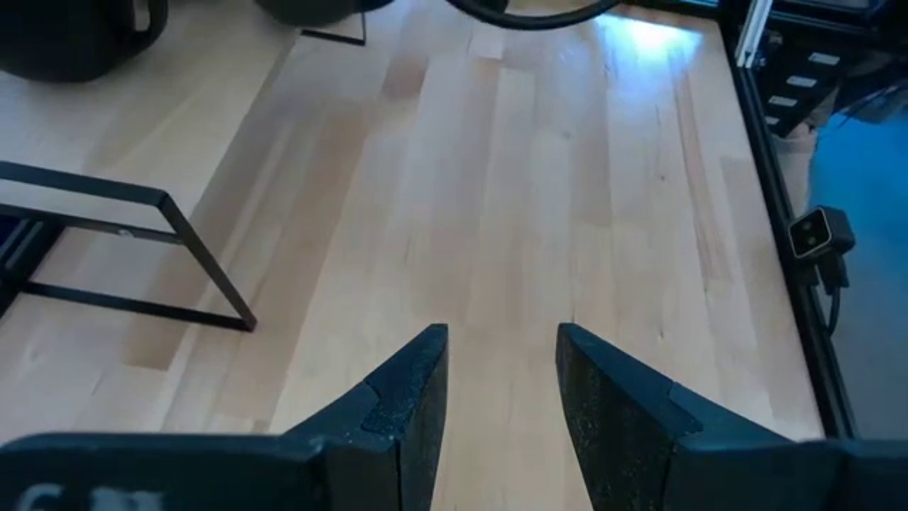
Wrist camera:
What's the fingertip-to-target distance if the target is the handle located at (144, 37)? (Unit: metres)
0.341

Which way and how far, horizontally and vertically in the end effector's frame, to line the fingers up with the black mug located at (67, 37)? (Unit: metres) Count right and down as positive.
[-0.251, -0.089]

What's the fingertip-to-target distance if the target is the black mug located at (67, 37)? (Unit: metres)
0.340

